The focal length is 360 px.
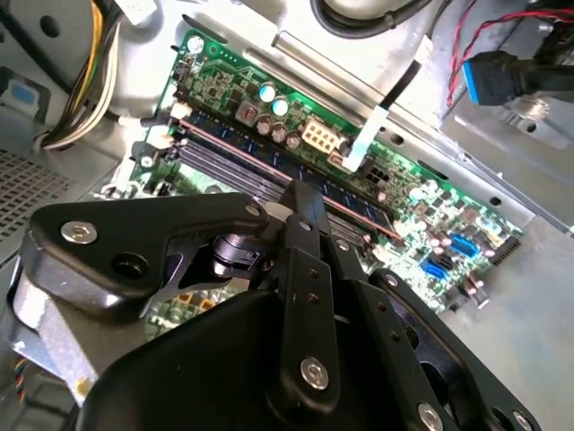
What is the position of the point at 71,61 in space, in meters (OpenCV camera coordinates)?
(-0.118, -0.084, 0.193)

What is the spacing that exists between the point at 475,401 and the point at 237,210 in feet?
0.256

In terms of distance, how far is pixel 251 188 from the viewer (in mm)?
215

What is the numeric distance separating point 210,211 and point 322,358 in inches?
2.04

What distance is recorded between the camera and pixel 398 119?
0.707ft

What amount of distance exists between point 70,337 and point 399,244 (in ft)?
0.623

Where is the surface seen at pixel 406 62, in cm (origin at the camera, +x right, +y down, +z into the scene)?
(6.8, -8.6, 19.9)

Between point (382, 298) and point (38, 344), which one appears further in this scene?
point (382, 298)

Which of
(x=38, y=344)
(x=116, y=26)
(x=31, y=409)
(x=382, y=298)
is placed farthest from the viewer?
(x=31, y=409)

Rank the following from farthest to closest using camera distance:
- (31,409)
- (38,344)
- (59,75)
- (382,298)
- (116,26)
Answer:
(31,409) → (59,75) → (116,26) → (382,298) → (38,344)

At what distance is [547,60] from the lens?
143 mm

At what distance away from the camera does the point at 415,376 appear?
72mm

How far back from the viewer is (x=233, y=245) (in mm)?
105

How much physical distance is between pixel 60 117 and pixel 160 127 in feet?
0.221

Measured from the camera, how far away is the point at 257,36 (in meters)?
0.184

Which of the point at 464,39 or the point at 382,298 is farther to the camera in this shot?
the point at 464,39

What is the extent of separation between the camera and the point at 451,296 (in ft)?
0.847

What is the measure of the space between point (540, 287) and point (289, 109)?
0.618ft

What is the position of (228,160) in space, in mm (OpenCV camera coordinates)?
(-34, -32, 207)

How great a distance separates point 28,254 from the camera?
0.065 meters

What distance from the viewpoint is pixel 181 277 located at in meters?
0.097

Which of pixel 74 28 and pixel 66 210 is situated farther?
pixel 74 28

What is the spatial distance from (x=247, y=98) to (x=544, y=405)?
230mm
